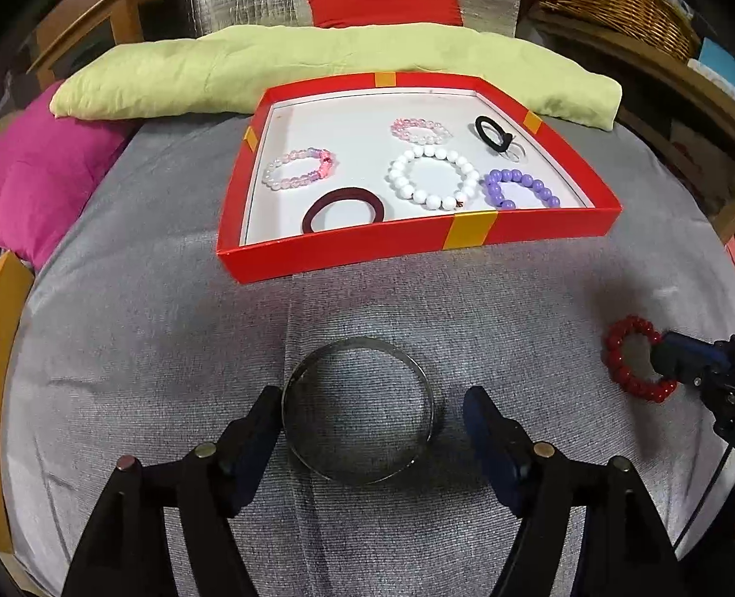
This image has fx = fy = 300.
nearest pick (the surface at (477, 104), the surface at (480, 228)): the surface at (480, 228)
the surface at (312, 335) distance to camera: 136 millimetres
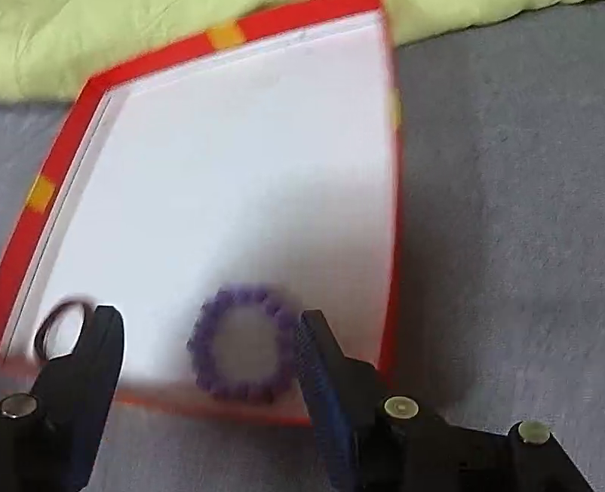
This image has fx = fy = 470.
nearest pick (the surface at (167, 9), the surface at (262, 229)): the surface at (262, 229)
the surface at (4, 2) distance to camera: 375 millimetres
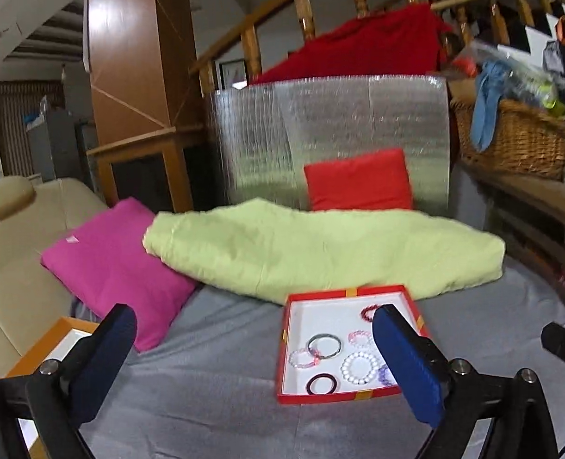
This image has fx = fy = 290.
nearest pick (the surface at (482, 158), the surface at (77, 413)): the surface at (77, 413)
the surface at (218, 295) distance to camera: 678 millimetres
